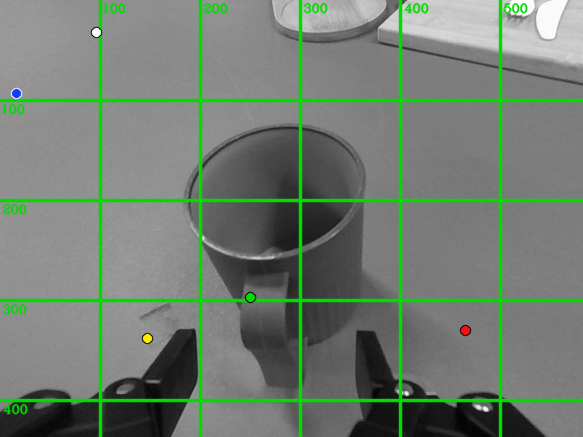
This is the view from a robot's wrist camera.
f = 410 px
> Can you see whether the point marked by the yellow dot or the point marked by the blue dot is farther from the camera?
point marked by the blue dot
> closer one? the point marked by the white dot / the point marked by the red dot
point marked by the red dot
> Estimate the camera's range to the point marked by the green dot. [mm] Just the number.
161
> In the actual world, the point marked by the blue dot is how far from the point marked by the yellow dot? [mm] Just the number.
397
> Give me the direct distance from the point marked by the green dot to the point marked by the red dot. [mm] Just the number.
134
